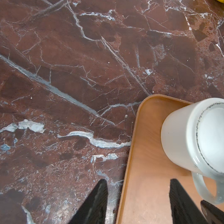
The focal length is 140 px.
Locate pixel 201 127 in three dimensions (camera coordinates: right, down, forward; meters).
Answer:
(0.092, 0.015, 0.131)

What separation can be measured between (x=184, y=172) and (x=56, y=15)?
0.988 feet

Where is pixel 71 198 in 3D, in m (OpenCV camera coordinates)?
(-0.050, 0.106, 0.201)

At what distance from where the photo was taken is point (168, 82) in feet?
0.737

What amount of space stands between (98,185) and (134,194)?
0.133 meters

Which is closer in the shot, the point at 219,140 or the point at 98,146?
the point at 219,140

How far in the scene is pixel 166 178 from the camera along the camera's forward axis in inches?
7.92

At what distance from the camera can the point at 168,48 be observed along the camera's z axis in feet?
0.764

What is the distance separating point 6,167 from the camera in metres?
0.207

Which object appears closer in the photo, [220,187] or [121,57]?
[220,187]

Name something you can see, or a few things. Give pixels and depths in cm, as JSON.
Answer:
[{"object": "table", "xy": [46, 68], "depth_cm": 22.5}, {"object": "tray", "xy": [147, 169], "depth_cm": 20.3}, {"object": "mug", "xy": [208, 138], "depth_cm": 13.0}]

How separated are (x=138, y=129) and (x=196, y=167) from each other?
0.306 feet

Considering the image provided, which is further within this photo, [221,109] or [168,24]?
[168,24]

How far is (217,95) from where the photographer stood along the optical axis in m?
0.223

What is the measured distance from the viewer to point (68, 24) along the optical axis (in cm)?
23.5

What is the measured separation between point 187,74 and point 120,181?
0.196 m

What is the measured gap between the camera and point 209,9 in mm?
246

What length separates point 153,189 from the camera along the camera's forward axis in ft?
0.654
